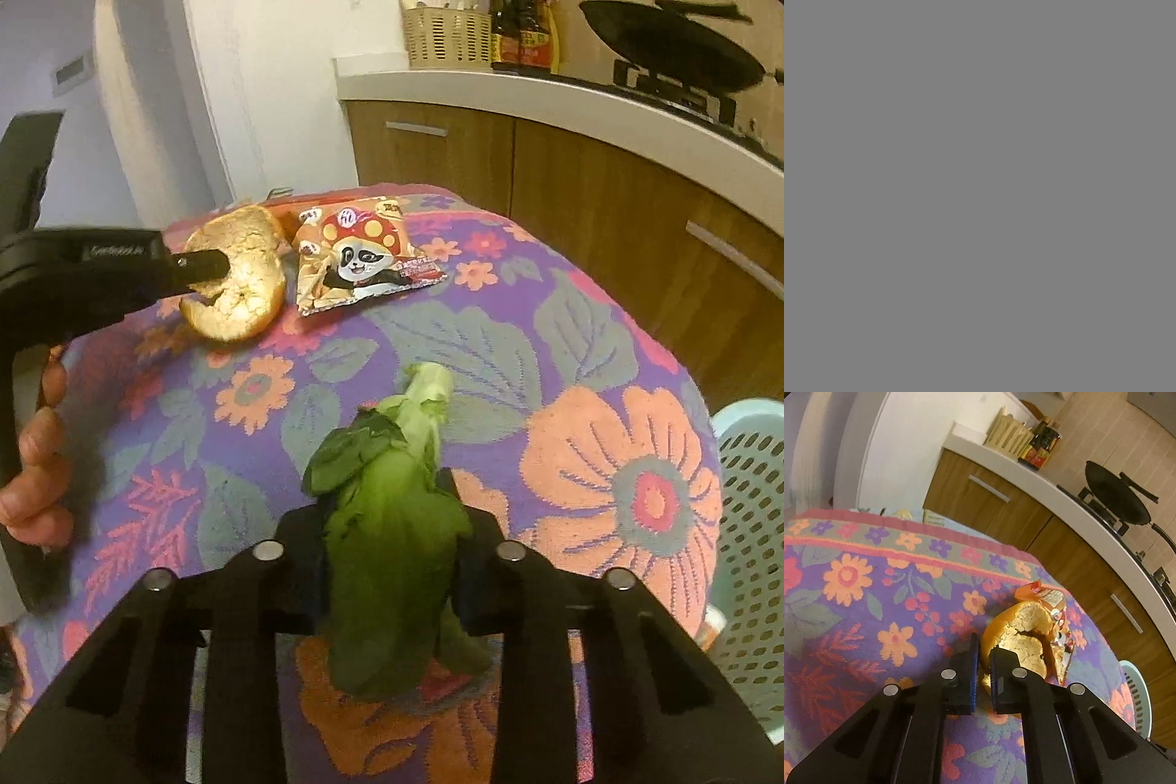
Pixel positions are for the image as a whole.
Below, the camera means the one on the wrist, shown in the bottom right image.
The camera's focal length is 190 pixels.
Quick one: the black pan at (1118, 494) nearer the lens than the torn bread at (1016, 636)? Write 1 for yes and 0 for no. 0
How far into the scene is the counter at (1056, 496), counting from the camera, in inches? I'd say 13.6 inches.
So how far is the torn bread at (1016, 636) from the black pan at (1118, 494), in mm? Roughly 583 millimetres.
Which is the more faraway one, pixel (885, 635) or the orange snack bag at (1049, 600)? Probably the orange snack bag at (1049, 600).
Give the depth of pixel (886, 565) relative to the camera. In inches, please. It's roughly 6.3 inches from the lens.
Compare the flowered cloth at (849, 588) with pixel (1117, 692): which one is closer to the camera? Pretty sure it's the flowered cloth at (849, 588).
